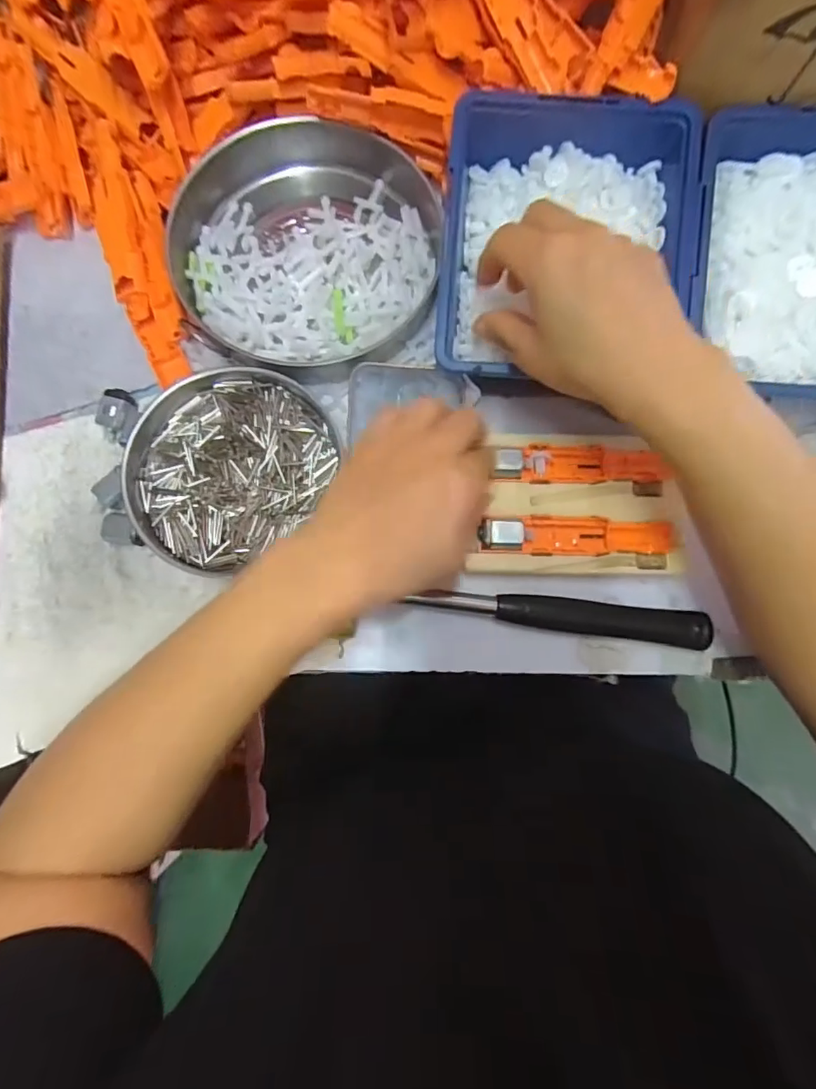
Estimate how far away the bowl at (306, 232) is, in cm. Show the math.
Edge pixels: (166, 246), (441, 246)
Actual span ≈ 19.3 cm
Span in the image = 441 − 166 = 275 px
Focal length ≈ 510 px
Distance = focal length × actual span ÷ span in the image = 510 × 19.3 ÷ 275 = 35.8 cm
